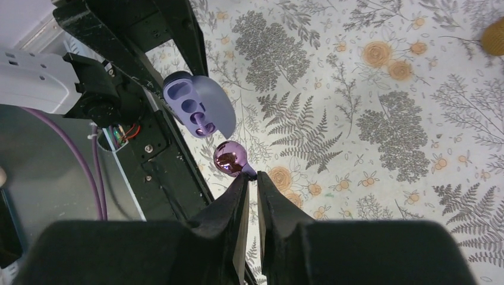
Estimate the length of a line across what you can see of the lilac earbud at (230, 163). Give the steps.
True size ≈ 1.7 cm
Endpoints: (219, 169), (247, 156)
Size in pixels = √((247 − 219)² + (169 − 156)²) = 31 px
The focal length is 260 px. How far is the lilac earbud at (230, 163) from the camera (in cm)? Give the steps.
Depth = focal length × true size ÷ size in pixels = 260 × 1.7 ÷ 31 = 14.3 cm
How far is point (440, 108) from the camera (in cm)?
35.2
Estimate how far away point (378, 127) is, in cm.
37.2
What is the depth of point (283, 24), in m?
0.42
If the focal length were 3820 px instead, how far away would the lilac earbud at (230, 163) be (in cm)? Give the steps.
Depth = focal length × true size ÷ size in pixels = 3820 × 1.7 ÷ 31 = 209.5 cm
